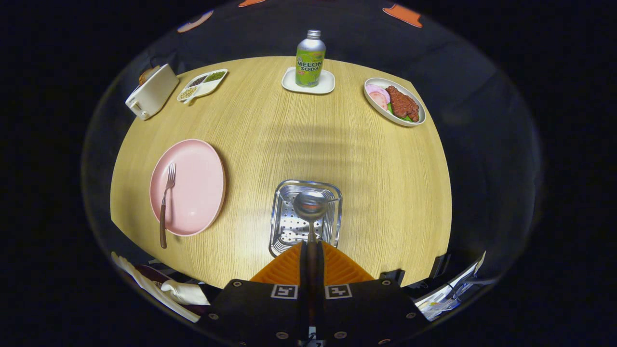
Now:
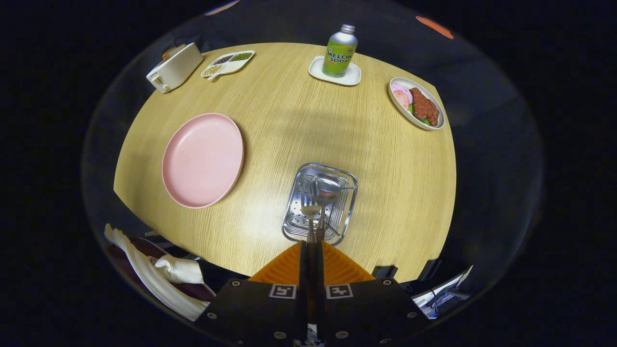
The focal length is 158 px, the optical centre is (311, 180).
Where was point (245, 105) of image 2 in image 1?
[222, 127]
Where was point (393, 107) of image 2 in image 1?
[371, 109]
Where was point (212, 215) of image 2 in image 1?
[205, 241]
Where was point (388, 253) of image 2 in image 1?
[391, 258]
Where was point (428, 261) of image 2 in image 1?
[436, 258]
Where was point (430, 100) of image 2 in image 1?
[408, 95]
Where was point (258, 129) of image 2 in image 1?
[238, 151]
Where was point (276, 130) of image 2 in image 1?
[255, 149]
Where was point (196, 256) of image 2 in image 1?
[199, 281]
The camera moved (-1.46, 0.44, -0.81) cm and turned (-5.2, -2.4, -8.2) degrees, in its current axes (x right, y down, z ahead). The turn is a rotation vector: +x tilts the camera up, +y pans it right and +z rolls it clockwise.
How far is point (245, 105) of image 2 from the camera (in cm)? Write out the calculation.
Same point in image 1: (222, 127)
Lens distortion: too large to triangulate
Depth: about 28.4 cm
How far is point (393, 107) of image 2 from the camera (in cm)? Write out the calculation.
Same point in image 1: (371, 109)
Lens distortion: too large to triangulate
Depth: about 31.9 cm
